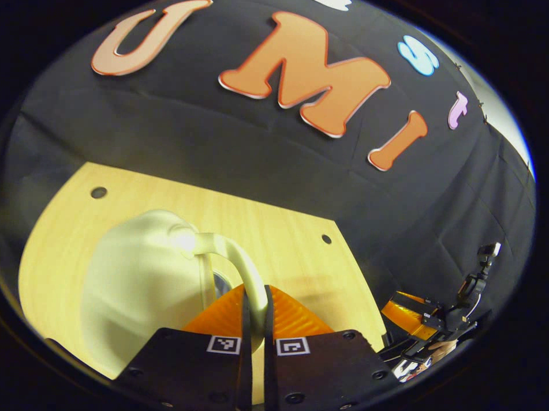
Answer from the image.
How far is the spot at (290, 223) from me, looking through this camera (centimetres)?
58.5cm
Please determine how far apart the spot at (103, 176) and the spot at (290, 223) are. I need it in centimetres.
61.1cm
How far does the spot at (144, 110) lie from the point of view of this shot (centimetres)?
30.9cm
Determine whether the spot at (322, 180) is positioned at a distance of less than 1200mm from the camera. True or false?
true
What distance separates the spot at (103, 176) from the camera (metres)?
0.352m
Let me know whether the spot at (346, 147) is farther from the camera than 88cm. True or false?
false
